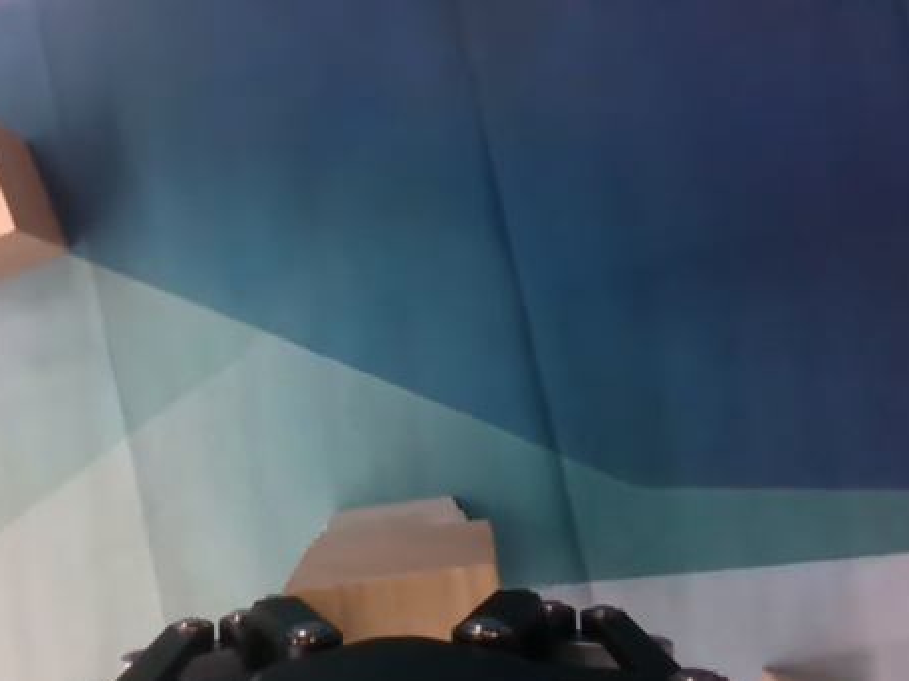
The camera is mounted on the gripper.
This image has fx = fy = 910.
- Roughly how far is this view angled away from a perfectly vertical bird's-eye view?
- 4 deg
